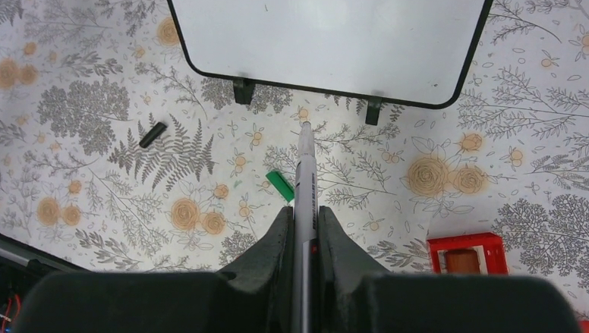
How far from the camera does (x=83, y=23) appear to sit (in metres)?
0.473

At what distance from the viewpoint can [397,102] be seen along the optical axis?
335mm

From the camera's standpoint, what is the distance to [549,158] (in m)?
0.312

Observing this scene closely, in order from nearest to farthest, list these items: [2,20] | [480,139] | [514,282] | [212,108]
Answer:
[514,282] < [480,139] < [212,108] < [2,20]

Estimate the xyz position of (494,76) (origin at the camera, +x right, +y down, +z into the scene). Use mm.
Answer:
(207, -93, 330)

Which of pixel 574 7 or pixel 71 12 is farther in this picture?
pixel 71 12

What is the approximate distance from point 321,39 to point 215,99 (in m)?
0.161

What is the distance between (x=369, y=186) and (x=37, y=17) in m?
0.534

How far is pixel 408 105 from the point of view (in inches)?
13.77

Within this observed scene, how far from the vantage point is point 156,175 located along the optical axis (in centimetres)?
42.6

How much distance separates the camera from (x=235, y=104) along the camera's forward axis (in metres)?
0.404

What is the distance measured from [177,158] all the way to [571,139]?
433 mm

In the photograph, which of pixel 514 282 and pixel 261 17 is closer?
pixel 514 282

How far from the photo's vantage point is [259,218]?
386mm

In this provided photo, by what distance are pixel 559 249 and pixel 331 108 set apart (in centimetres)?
26.9

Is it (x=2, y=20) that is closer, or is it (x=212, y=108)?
(x=212, y=108)

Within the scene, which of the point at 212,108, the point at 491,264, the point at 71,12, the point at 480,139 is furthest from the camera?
the point at 71,12

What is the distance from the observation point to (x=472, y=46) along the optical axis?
0.899 feet

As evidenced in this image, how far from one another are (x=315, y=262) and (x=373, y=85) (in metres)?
0.261

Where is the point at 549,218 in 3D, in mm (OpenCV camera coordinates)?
(251, 51, 308)

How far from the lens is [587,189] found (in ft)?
0.989

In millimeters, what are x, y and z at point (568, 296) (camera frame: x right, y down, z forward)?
(265, 125, 299)

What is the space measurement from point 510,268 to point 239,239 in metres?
0.292
